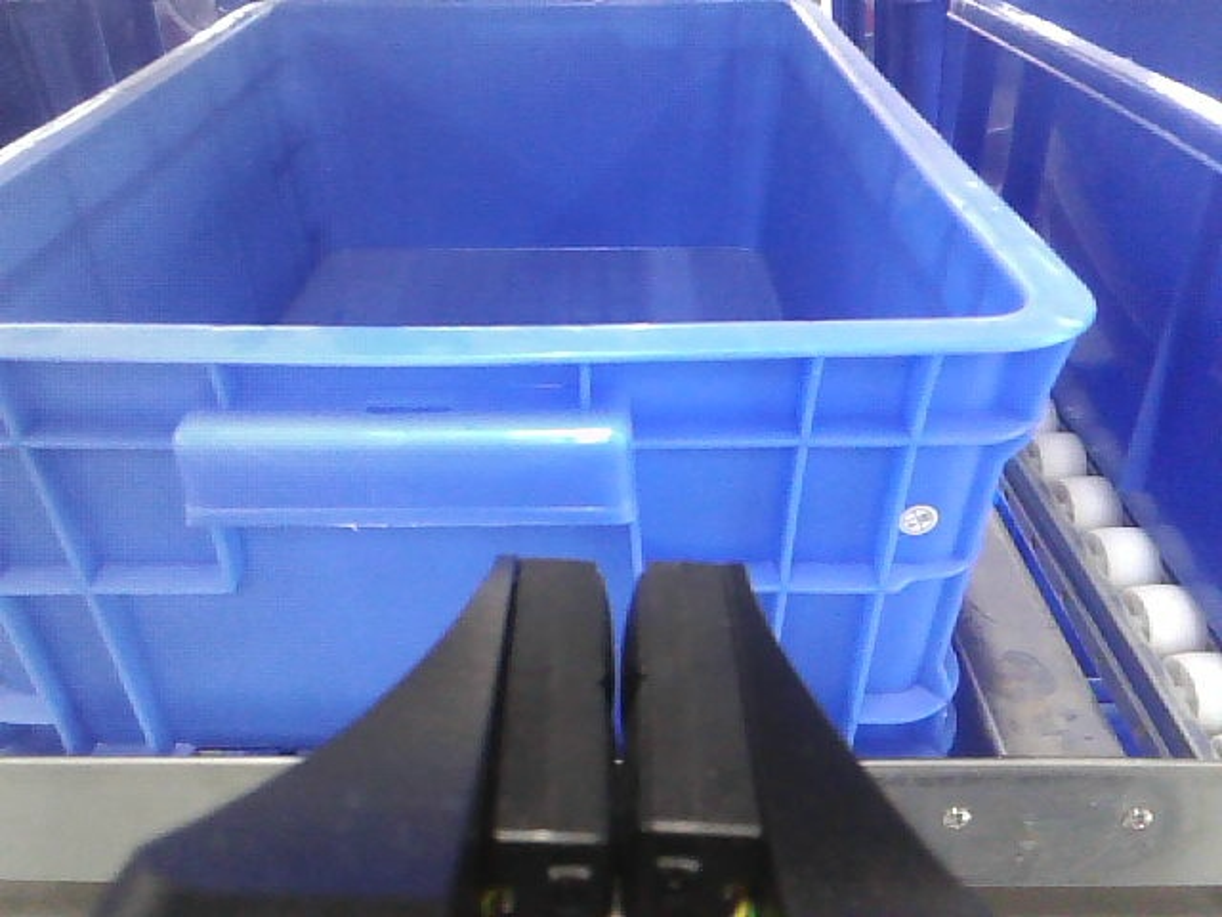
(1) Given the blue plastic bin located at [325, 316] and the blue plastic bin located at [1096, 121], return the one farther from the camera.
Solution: blue plastic bin located at [325, 316]
